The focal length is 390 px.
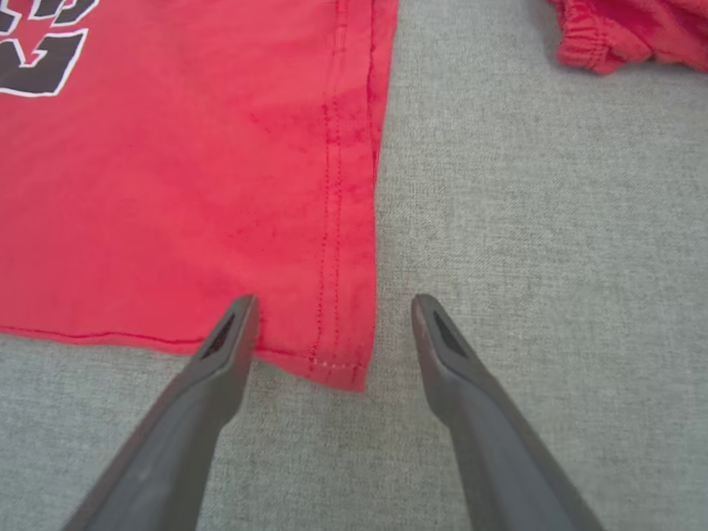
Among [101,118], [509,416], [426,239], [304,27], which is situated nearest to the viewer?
[509,416]

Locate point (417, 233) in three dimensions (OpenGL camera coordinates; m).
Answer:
(0.022, 0.011, -0.138)

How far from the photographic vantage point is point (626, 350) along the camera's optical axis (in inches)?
4.83

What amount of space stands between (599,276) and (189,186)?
150 mm

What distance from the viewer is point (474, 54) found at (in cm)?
17.2

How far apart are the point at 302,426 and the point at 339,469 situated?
0.016 metres

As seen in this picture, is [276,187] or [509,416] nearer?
[509,416]

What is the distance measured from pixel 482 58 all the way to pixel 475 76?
0.48 inches

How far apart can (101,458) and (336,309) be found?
0.085m

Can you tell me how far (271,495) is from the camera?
108 millimetres

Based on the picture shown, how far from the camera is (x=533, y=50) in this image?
0.173 m

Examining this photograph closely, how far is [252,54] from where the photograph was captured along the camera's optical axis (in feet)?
0.570

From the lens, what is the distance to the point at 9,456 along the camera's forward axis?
0.116 m

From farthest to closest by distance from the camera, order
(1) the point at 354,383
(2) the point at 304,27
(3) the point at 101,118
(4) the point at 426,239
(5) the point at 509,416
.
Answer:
(2) the point at 304,27, (3) the point at 101,118, (4) the point at 426,239, (1) the point at 354,383, (5) the point at 509,416

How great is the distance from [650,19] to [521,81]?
53 mm

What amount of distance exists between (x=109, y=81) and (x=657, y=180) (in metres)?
0.231

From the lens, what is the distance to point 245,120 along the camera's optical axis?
15.7 cm

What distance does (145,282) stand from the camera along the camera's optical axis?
0.132 m

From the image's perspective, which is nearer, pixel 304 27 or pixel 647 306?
pixel 647 306

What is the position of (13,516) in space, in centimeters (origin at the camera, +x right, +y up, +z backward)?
(-10.4, -7.7, -11.1)

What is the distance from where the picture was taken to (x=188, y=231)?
13.8 centimetres

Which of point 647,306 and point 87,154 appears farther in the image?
point 87,154

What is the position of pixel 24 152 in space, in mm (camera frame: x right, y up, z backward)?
(-138, 47, -155)
